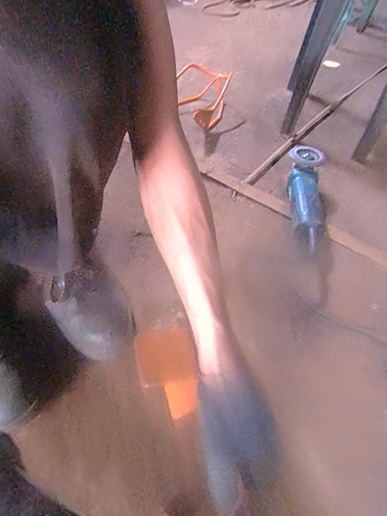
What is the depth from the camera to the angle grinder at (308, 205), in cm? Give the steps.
Edges: (310, 146), (308, 251)
Real size parallel to the image plane ≈ 23.6 cm
Size in pixels = √((310 - 308)² + (251 - 146)²) = 105 px
Focal length ≈ 280 px
Distance from the camera = focal length × real size / size in pixels = 280 × 23.6 / 105 = 62.9 cm
